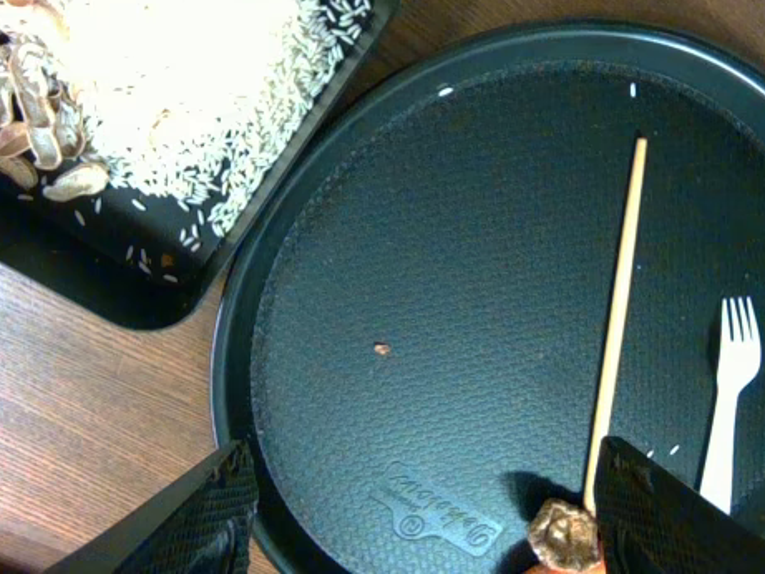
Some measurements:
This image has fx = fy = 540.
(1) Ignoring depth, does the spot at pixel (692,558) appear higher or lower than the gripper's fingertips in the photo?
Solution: lower
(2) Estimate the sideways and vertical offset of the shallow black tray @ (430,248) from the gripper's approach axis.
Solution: 0.1 centimetres to the right, 3.5 centimetres down
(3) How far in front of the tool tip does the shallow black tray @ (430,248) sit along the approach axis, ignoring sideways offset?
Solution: 18.0 centimetres
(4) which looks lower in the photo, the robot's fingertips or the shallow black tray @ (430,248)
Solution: the robot's fingertips
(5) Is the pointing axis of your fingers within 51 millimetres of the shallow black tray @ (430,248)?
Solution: yes
